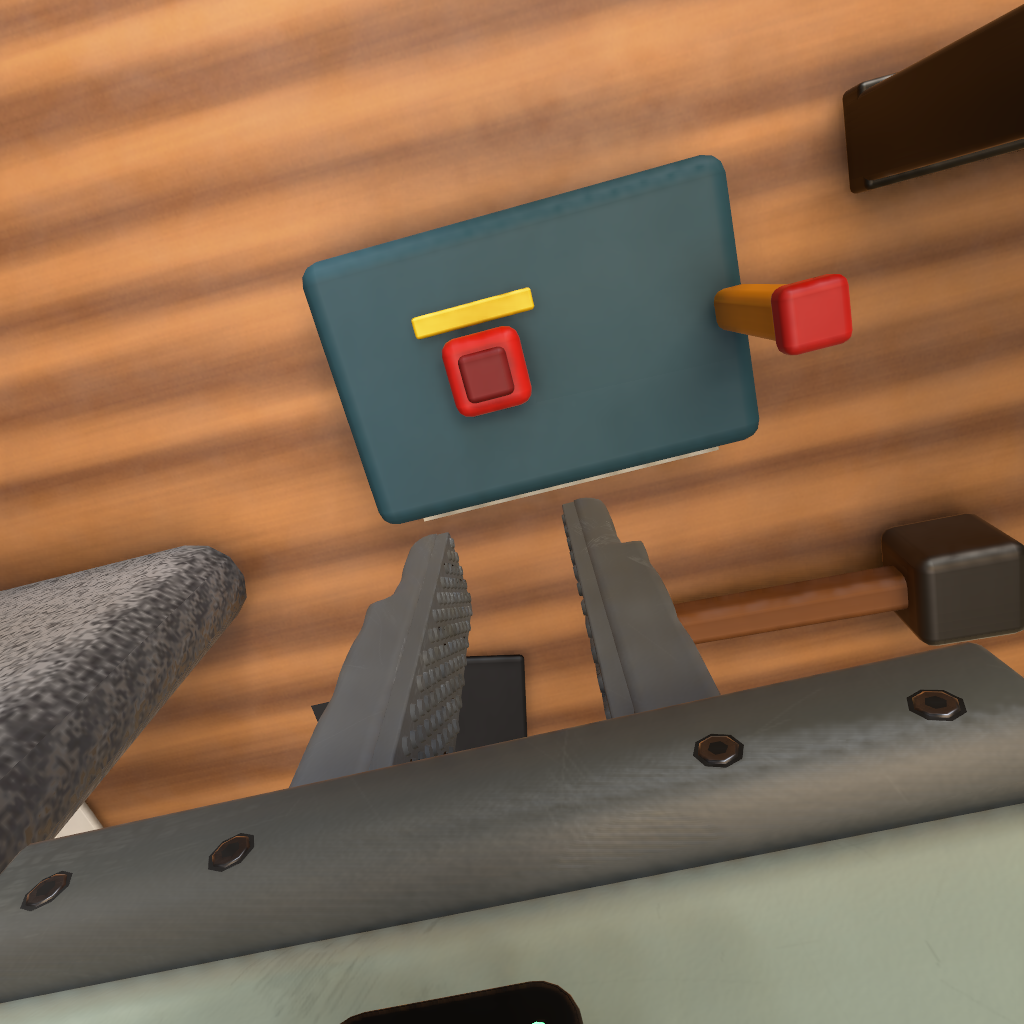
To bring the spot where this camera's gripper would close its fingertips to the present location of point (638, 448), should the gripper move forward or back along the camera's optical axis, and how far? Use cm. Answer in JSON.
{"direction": "forward", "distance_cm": 21.1}

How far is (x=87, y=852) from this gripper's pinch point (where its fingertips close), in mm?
123

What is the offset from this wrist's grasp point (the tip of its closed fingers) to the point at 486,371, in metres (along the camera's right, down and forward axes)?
(-0.015, -0.087, 0.171)

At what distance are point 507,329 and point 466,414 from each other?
5.1 cm

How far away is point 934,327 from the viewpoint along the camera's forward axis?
461 millimetres

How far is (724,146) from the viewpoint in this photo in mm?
425

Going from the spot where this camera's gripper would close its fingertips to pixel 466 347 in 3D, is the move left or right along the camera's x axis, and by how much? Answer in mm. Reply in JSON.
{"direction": "left", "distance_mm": 26}

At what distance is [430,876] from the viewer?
59mm

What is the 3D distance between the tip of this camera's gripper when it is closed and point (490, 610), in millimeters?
352

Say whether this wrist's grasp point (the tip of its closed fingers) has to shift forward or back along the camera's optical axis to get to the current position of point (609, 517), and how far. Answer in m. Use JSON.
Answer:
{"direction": "back", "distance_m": 0.021}

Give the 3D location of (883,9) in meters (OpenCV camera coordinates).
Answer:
(0.223, -0.302, 0.402)

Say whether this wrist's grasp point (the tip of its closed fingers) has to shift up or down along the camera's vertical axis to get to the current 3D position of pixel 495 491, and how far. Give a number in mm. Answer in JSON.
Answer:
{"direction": "up", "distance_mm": 25}

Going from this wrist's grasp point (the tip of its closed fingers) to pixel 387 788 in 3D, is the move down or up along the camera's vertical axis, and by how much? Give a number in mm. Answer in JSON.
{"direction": "down", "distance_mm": 17}

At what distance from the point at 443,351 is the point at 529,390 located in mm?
52

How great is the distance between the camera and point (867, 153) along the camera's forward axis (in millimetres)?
401

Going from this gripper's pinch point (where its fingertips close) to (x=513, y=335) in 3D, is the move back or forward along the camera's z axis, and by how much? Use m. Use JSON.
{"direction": "forward", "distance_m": 0.175}

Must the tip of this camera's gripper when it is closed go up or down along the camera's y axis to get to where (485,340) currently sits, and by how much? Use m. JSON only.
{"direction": "up", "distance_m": 0.104}

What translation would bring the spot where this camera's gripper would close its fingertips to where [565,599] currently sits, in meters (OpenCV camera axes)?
(0.041, 0.057, 0.342)

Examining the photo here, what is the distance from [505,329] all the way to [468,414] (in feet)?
0.165

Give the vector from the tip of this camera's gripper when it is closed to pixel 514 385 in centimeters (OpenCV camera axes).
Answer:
(0.0, -8.2, 18.1)
